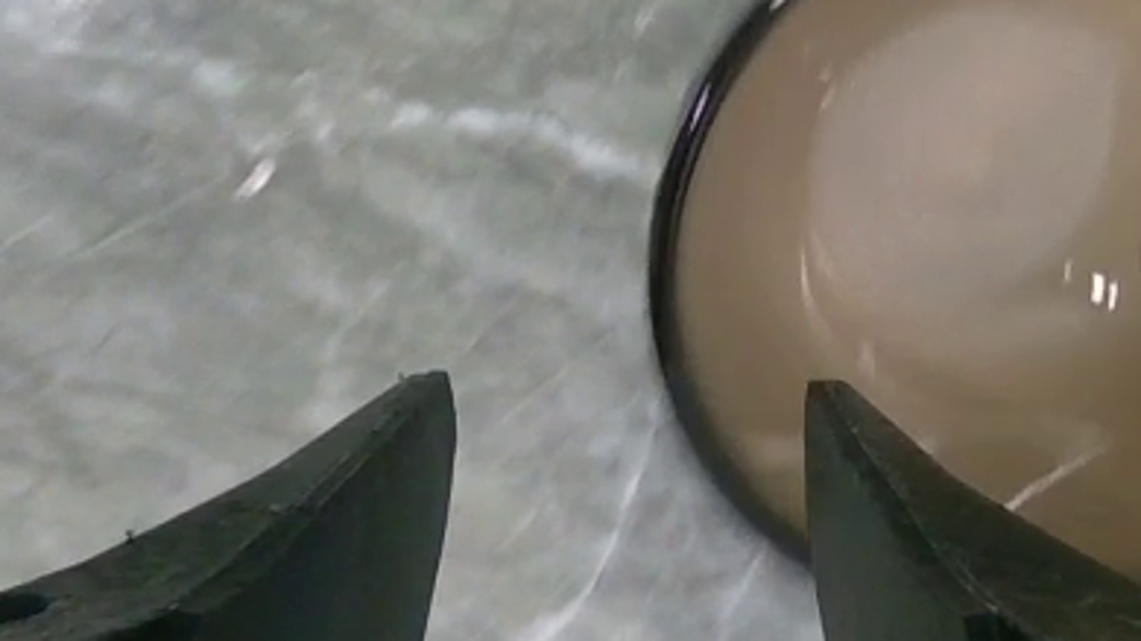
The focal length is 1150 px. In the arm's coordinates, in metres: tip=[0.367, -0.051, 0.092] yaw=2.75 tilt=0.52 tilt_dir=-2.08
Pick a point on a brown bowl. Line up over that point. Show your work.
Brown bowl: at (1104, 156)
Spot straight below the gripper: (612, 210)
Error right in the picture ≈ 0.097 m
Error up in the picture ≈ 0.010 m
Picture right, in the arm's axes = (cos(yaw), sin(yaw)) = (cos(2.75), sin(2.75)) = (-0.924, 0.382)
Picture up, in the arm's axes = (-sin(yaw), cos(yaw)) = (-0.382, -0.924)
Move = error right × picture right + error up × picture up = 0.097 × (-0.924, 0.382) + 0.010 × (-0.382, -0.924) = (-0.093, 0.028) m
New position = tip + move = (0.367, -0.051) + (-0.093, 0.028) = (0.274, -0.023) m
Length of the move = √((-0.093)² + 0.028²) = 0.097 m
Already lined up (within 0.02 m)? 0.097 ≥ 0.02, so no
